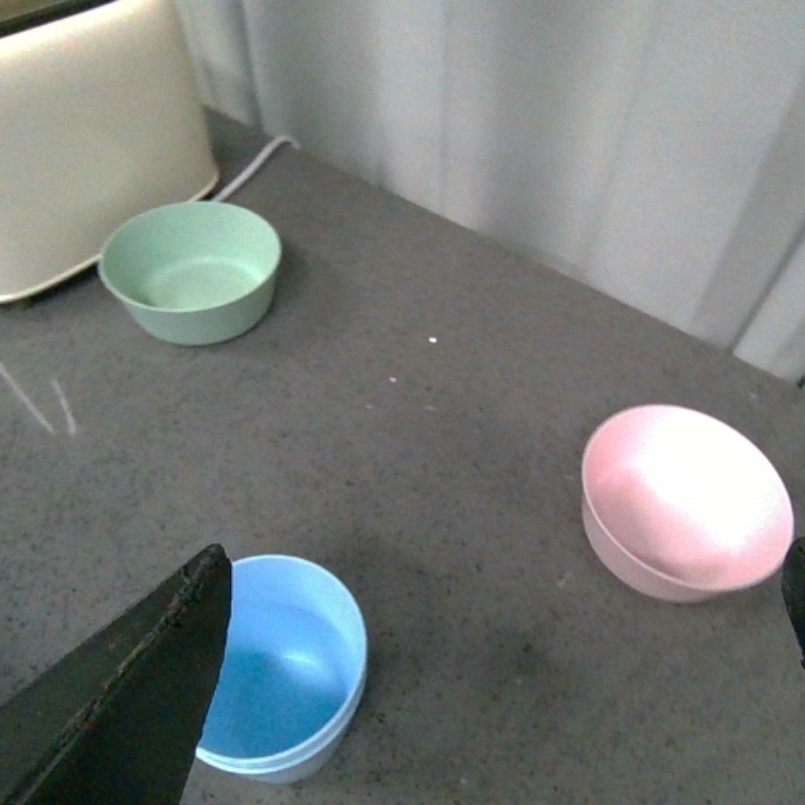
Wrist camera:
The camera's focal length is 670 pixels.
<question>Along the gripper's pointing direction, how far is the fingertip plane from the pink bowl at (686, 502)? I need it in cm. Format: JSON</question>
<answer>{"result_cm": 25.6}</answer>
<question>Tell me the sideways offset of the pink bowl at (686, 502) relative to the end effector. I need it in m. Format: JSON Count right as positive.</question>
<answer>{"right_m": 0.139}</answer>
